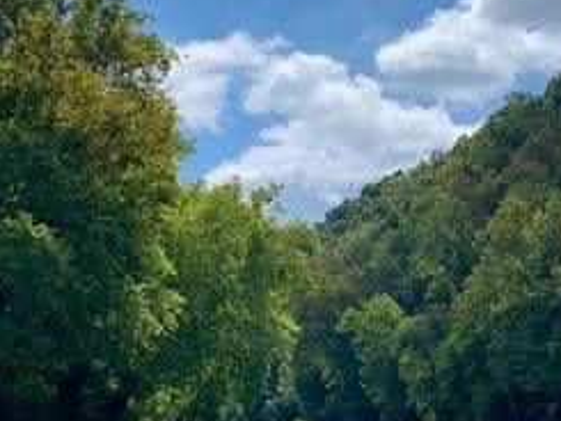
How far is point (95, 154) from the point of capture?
191ft

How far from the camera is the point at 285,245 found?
250 feet

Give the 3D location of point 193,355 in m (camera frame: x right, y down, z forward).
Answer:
(-5.44, 9.12, 66.74)

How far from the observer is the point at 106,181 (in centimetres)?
5827

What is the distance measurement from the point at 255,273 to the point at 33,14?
23.5 m

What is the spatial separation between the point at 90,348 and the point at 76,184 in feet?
28.0

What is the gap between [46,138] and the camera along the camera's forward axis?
5702 cm

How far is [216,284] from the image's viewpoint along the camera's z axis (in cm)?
7020

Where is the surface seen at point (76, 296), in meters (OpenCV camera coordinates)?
(-10.14, 4.31, 53.64)

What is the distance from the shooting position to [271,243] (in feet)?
246

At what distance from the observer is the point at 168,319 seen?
59133 millimetres

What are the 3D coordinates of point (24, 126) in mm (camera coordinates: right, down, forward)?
(-13317, -4276, 56931)

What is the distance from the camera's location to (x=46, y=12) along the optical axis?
63.1 m

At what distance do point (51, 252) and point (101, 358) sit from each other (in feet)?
27.7

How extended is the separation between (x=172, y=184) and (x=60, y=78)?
8.47 m

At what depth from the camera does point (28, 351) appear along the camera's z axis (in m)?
52.5
